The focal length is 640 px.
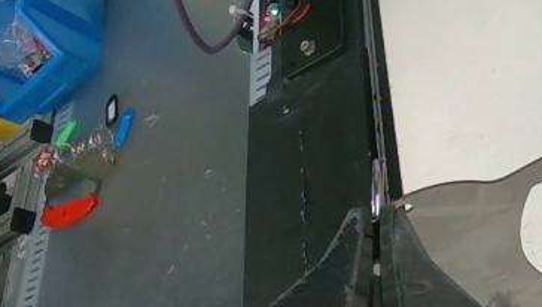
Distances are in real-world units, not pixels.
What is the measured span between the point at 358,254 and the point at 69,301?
2.069ft

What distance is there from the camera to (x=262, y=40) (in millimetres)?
610

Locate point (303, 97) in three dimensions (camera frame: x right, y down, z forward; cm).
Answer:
(2.8, -4.6, 53.7)

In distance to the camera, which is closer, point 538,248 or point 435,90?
point 538,248

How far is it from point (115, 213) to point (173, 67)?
0.538ft

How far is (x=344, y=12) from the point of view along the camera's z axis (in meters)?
0.534

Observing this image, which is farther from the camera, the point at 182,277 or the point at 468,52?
the point at 182,277

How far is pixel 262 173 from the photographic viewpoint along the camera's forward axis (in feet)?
1.771

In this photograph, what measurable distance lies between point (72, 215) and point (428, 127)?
0.463 m

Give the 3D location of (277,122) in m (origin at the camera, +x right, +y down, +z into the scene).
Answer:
(0.008, -0.026, 0.550)

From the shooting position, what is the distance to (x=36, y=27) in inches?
31.43

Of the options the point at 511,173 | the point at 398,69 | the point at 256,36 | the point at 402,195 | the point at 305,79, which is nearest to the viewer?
the point at 511,173

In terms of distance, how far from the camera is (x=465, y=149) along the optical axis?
0.399 meters

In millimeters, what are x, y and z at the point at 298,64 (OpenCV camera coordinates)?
(25, -75, 551)

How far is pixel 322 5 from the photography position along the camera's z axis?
1.823 ft

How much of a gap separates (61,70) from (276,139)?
40.1cm

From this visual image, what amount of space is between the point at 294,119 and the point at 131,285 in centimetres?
22.4

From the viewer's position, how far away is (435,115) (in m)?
0.428

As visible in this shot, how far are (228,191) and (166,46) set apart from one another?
24.8 cm

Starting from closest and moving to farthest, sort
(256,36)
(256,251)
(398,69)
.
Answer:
(398,69) → (256,251) → (256,36)

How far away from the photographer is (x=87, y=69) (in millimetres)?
852

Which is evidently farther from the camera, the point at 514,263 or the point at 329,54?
the point at 329,54

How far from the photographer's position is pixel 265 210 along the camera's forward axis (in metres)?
0.519
